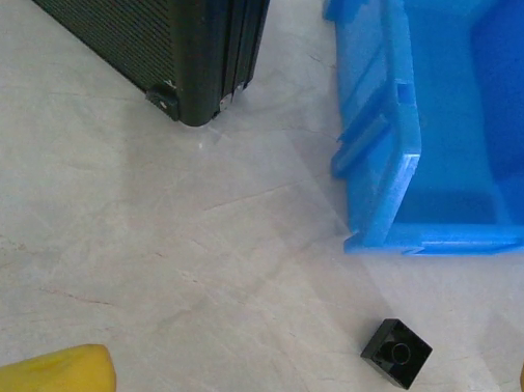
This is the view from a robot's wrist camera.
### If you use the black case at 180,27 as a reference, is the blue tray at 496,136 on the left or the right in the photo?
right

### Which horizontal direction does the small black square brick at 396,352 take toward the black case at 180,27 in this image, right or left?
left

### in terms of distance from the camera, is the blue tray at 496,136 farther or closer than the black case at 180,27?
farther

